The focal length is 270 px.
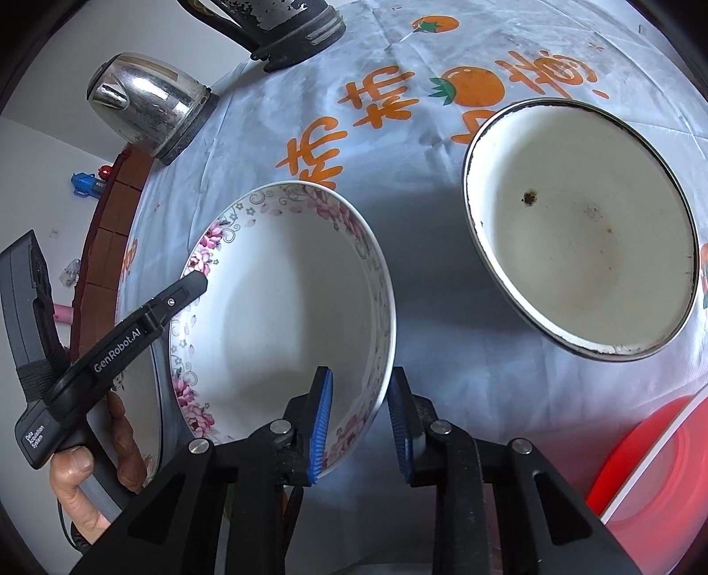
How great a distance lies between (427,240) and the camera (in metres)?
0.134

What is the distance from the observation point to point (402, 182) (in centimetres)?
14.6

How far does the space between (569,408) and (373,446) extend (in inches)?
3.93

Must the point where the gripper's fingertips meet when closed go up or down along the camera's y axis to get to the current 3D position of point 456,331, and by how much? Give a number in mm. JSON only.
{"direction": "up", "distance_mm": 24}

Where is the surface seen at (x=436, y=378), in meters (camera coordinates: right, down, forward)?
(0.037, 0.035, 0.121)

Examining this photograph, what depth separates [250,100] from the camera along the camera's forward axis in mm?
259

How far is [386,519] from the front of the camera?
11.5 cm

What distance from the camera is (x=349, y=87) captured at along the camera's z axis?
0.183 m

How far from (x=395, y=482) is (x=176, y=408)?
0.189 meters

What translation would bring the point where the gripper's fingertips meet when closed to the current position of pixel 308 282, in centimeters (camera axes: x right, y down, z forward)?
(-2.9, -4.9, 2.7)

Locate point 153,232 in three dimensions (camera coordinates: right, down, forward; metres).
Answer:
(-0.294, -0.104, 0.303)

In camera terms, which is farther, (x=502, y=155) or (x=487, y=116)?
(x=487, y=116)

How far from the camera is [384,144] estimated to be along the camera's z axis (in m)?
0.156

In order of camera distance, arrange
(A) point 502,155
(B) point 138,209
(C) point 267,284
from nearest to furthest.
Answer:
(A) point 502,155 → (C) point 267,284 → (B) point 138,209

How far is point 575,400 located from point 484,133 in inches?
4.79

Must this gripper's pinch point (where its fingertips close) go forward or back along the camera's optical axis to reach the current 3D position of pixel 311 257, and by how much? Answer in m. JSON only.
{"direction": "forward", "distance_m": 0.027}

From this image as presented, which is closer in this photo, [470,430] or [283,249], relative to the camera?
[470,430]

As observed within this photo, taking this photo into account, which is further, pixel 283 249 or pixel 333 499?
pixel 283 249

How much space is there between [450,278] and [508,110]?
0.278 ft

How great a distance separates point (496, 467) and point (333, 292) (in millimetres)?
114

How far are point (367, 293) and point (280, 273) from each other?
66mm

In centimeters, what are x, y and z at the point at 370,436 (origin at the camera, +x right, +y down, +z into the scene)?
(0.7, 6.8, 12.9)

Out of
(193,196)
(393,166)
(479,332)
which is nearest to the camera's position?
(479,332)

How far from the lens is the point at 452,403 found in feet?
0.378

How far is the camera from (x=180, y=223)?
0.853 feet

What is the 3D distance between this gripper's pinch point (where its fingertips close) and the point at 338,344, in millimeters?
22

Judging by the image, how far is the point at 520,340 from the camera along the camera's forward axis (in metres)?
0.107
